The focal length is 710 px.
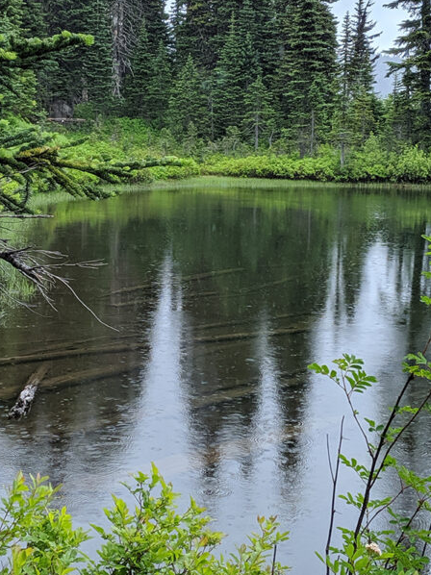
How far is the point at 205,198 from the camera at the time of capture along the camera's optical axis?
1261 inches

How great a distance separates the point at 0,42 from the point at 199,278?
12.0 metres

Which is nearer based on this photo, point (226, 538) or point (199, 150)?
point (226, 538)

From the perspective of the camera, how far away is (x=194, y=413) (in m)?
8.27

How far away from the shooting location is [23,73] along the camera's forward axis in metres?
3.60

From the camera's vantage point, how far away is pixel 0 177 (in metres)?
3.60

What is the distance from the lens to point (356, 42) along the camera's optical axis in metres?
54.3

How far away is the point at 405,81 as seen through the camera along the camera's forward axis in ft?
127

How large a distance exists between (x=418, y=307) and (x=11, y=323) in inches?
300

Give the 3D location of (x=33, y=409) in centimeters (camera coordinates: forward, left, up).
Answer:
(800, 205, -136)

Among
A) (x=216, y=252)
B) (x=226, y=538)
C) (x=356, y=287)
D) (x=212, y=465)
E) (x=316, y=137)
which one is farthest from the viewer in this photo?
(x=316, y=137)

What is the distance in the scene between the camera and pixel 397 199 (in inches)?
1292

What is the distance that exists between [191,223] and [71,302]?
1045 cm

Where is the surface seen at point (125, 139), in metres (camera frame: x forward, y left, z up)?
(44.74, 5.79, 9.52)

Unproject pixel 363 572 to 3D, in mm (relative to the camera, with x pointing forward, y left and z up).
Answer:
(2321, -458, -885)

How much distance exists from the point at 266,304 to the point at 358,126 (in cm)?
3237

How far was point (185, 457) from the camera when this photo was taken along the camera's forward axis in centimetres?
712

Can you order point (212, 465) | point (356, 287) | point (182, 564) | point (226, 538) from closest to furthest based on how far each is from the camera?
point (182, 564) → point (226, 538) → point (212, 465) → point (356, 287)

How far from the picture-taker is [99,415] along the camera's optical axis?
8.04 m

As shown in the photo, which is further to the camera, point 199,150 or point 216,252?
point 199,150

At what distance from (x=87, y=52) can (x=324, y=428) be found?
1571 inches

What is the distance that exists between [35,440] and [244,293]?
7407mm

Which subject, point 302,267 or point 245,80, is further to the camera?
point 245,80
